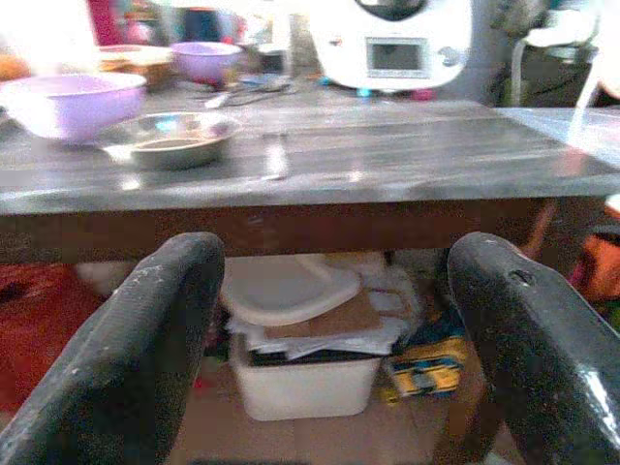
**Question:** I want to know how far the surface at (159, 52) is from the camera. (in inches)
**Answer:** Approx. 26.9 inches.

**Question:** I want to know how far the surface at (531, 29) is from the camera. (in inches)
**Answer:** Approx. 31.6 inches.

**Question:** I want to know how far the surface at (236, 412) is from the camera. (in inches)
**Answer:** Approx. 37.7 inches.

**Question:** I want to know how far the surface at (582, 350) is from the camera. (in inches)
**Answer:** Approx. 2.3 inches.

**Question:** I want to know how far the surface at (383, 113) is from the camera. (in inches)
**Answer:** Approx. 24.0 inches.

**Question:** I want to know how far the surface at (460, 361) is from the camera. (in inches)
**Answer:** Approx. 33.6 inches.

